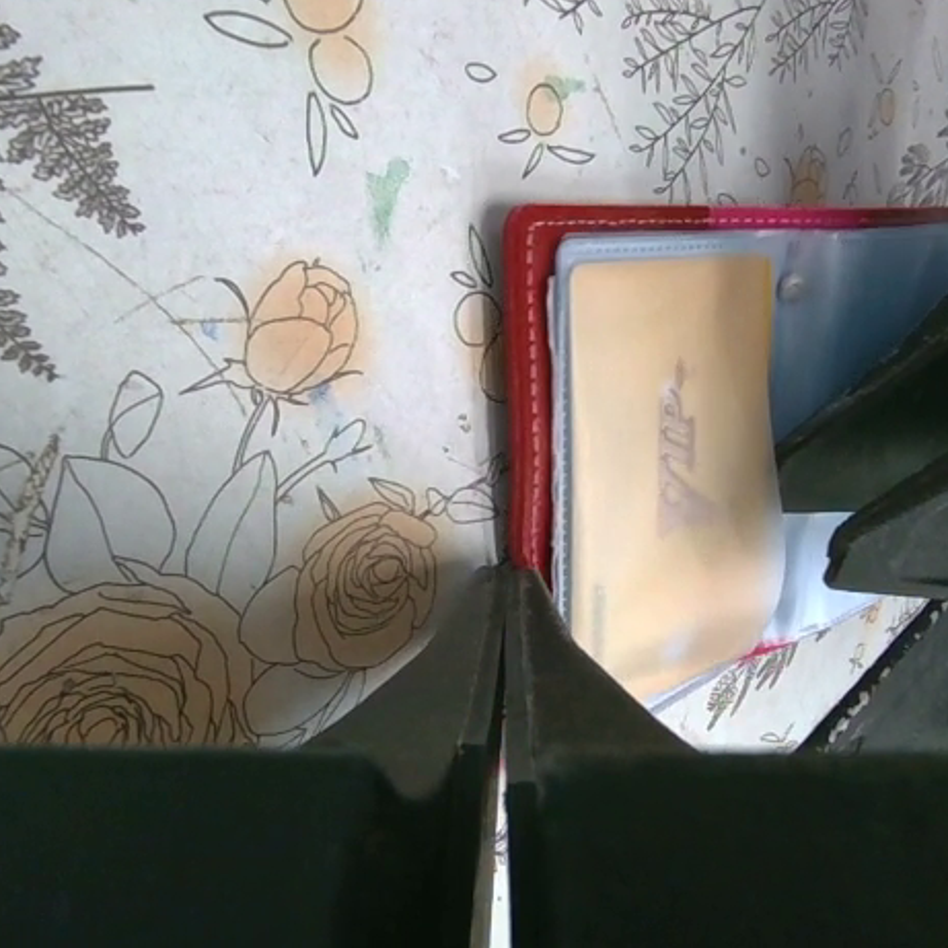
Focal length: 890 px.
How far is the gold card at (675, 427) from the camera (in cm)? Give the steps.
Real span ~ 8.4 cm
Edge pixels: (674, 260), (677, 683)
Span in pixels = sqrt((677 - 674)**2 + (683 - 260)**2) = 423 px
Distance = focal length * real span / span in pixels = 890 * 8.4 / 423 = 17.7 cm
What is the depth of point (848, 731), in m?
0.277
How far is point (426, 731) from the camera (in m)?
0.080
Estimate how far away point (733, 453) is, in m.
0.177
